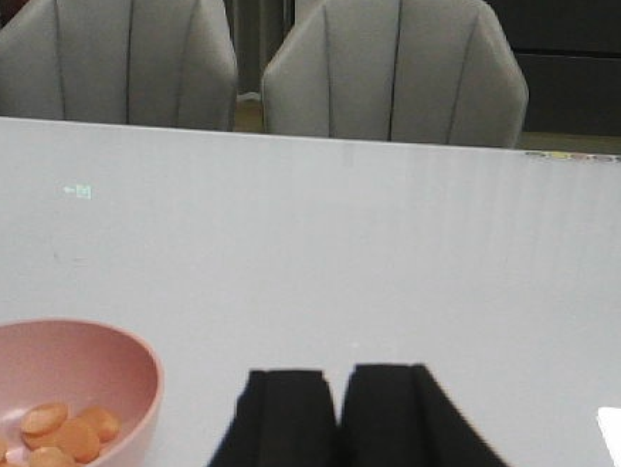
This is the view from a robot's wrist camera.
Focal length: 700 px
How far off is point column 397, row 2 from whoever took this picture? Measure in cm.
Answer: 132.6 centimeters
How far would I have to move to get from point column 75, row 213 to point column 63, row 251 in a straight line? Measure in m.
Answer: 0.085 meters
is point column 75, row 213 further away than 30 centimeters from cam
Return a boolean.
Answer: True
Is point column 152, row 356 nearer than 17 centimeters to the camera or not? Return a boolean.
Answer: False
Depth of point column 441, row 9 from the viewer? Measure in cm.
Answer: 129.5 centimeters
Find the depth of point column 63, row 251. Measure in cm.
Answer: 59.3 centimeters
